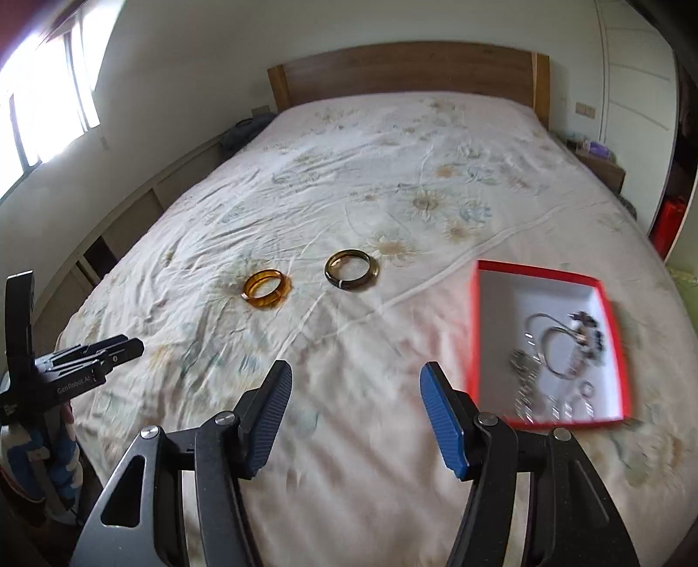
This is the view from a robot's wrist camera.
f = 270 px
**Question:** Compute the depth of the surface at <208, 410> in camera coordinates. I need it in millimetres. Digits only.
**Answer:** 268

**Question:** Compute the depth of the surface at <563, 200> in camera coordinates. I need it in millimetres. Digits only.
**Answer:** 459

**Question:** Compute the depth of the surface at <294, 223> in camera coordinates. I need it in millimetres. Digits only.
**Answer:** 523

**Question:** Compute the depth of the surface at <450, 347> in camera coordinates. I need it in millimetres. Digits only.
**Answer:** 296

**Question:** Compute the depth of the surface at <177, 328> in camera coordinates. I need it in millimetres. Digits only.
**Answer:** 373

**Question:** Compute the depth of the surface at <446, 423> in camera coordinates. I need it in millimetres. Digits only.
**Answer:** 76

